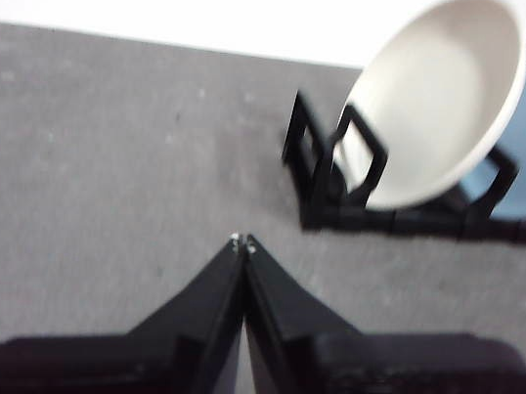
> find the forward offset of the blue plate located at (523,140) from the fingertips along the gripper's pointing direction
30.5 centimeters or so.
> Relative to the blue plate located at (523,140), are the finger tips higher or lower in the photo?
The finger tips are lower in the photo.
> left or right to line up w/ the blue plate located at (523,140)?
Looks like right.
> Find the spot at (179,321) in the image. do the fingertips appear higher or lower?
In the image, the fingertips appear higher than the spot at (179,321).
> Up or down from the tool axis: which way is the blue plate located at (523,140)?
It's down in the gripper's frame.
